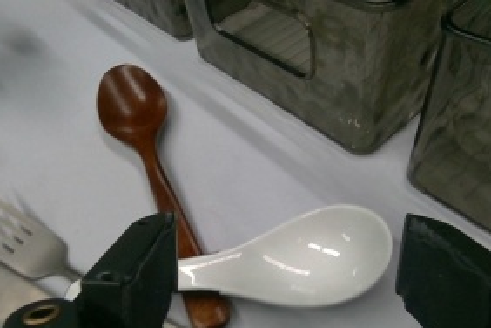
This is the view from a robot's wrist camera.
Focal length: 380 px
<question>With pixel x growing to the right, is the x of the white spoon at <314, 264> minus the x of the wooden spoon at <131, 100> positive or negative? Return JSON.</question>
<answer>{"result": "positive"}</answer>
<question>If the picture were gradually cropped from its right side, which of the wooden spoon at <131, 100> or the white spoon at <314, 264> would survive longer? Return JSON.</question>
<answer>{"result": "the wooden spoon"}</answer>
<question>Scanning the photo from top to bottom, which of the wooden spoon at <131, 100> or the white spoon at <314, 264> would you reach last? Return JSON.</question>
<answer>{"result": "the white spoon"}</answer>
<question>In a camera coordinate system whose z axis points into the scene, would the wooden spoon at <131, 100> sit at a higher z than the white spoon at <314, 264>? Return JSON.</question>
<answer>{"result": "yes"}</answer>
